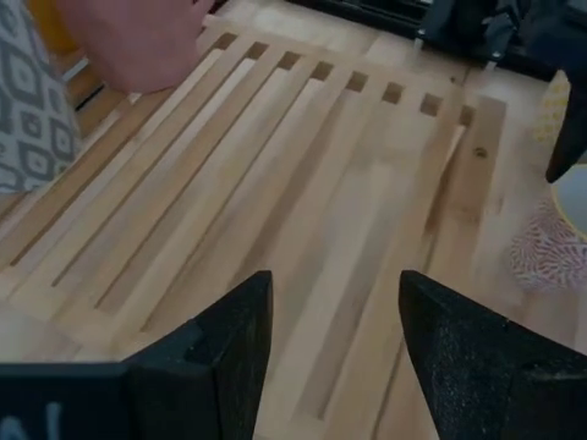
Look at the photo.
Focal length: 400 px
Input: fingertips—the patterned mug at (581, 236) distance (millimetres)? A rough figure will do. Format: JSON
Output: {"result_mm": 273}
